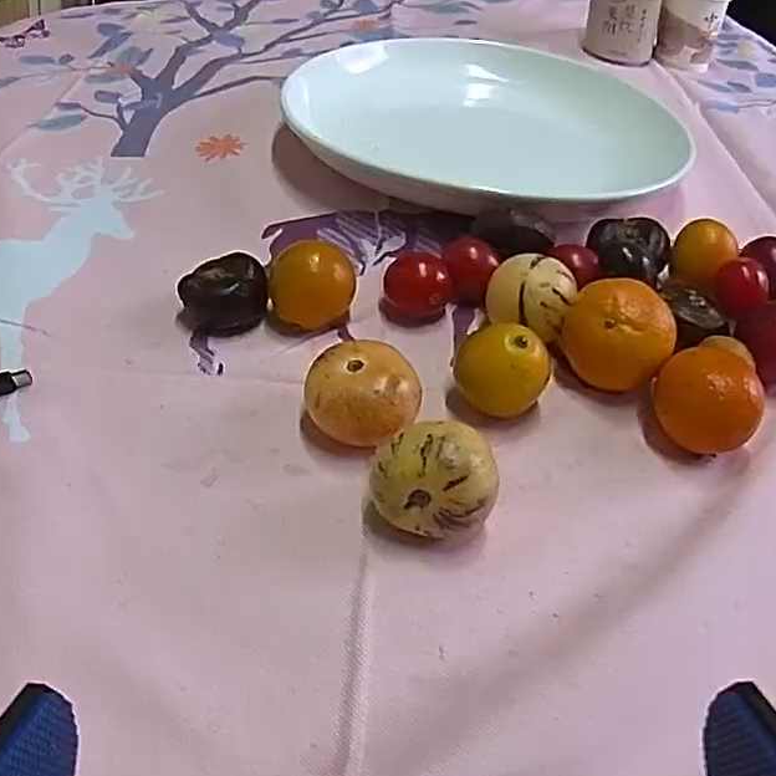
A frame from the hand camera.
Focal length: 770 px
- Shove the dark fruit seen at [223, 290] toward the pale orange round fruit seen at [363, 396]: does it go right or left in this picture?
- right
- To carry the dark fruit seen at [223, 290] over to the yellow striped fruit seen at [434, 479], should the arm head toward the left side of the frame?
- no
